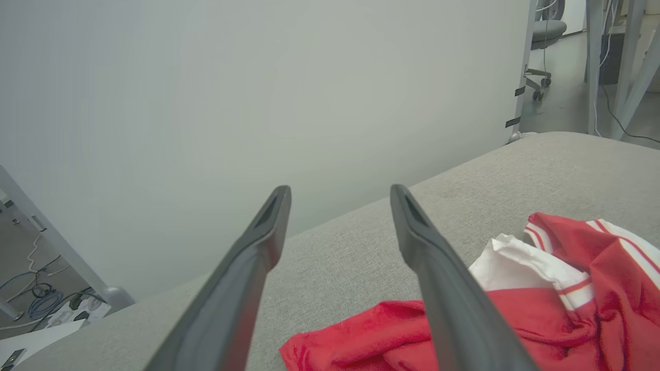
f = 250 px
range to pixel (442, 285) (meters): 0.064
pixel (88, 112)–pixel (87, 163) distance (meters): 0.095
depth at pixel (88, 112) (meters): 0.410
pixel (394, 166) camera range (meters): 0.679
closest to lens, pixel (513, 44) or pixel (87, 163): pixel (87, 163)
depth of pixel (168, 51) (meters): 0.415
